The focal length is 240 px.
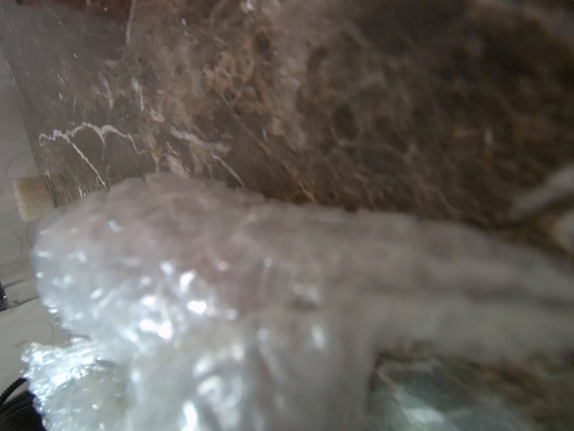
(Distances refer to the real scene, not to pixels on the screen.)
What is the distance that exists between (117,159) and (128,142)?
29 mm

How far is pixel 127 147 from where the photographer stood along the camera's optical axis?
0.568 ft

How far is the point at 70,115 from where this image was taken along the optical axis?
0.762 ft

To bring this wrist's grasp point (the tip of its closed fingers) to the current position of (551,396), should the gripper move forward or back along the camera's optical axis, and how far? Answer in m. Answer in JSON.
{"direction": "back", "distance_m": 0.035}

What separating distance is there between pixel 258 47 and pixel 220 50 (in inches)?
0.81

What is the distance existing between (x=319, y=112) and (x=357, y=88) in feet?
0.045

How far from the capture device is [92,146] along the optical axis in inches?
8.44

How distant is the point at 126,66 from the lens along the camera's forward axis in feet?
0.478

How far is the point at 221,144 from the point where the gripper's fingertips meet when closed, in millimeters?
88

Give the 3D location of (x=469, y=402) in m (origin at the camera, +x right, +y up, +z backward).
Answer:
(0.056, -0.053, -0.073)

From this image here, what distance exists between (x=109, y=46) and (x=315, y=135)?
6.21 inches

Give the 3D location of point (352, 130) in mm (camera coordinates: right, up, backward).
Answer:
(20, 24, -74)

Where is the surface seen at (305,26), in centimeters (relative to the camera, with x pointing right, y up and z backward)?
(0.6, 5.5, -7.5)

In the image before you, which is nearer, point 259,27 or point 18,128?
point 259,27

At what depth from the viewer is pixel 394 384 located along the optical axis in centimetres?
8.7

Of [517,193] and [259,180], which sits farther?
[259,180]

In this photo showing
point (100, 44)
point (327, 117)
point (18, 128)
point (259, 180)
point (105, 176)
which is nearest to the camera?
point (327, 117)

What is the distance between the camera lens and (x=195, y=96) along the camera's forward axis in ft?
0.375

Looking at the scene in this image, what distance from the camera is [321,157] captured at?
82 millimetres

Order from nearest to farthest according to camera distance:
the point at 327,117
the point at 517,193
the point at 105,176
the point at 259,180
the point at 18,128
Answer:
the point at 517,193
the point at 327,117
the point at 259,180
the point at 105,176
the point at 18,128

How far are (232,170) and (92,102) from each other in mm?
163

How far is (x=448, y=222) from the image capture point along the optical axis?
6.5cm

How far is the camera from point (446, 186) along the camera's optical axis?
6.3 cm

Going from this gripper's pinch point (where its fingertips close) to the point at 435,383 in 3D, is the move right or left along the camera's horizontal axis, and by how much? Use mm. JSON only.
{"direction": "right", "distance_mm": 46}

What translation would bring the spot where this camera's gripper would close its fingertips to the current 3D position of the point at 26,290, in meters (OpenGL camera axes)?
(-0.400, -0.056, -0.278)

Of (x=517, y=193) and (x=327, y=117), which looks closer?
(x=517, y=193)

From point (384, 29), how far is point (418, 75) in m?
0.015
